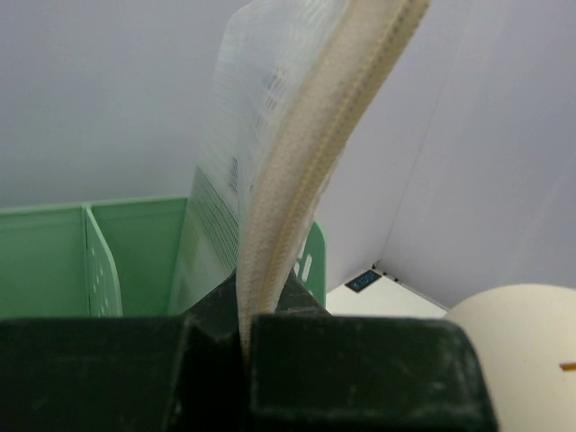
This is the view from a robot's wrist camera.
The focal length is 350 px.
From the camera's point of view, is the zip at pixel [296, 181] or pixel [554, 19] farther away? Pixel [554, 19] is the more distant one.
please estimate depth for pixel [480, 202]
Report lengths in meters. Its depth is about 0.688 meters.
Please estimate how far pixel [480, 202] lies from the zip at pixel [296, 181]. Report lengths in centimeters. approx 73.0 centimeters
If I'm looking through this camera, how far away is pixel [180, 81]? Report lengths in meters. Estimated at 0.284 meters.
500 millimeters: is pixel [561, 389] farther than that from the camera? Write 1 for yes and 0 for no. 0
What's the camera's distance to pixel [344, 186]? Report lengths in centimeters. 57.2 centimeters, roughly.
